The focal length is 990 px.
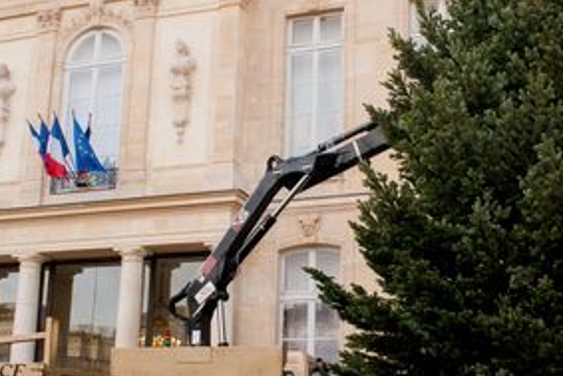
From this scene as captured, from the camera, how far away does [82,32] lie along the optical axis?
18.1 m

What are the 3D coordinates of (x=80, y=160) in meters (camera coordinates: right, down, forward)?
(-3.28, -0.45, 16.40)

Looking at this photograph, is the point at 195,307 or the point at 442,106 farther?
the point at 195,307

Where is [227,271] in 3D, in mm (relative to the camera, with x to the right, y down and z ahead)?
(-600, 938, 11127)

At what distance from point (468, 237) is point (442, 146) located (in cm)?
85

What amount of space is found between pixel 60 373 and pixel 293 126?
1086 centimetres

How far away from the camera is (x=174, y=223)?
52.8ft

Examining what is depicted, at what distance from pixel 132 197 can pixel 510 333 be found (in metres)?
9.78

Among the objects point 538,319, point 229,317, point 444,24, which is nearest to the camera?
point 538,319

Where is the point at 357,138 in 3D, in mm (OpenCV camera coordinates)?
(838, -548, 10949)

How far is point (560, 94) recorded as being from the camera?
8634mm

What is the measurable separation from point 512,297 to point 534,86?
179 cm

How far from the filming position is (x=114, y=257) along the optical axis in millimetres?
17208

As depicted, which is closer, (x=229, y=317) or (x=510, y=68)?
(x=510, y=68)

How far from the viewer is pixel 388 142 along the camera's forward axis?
949 cm

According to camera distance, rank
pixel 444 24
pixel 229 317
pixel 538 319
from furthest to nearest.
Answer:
1. pixel 229 317
2. pixel 444 24
3. pixel 538 319

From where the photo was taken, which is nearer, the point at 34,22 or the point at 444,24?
the point at 444,24

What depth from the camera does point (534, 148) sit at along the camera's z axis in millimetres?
8272

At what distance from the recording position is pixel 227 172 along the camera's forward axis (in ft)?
53.0

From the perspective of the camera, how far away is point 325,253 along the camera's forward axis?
16.1m

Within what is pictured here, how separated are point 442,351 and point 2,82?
12425mm

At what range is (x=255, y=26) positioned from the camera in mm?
17464

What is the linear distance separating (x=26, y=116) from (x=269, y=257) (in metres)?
5.27
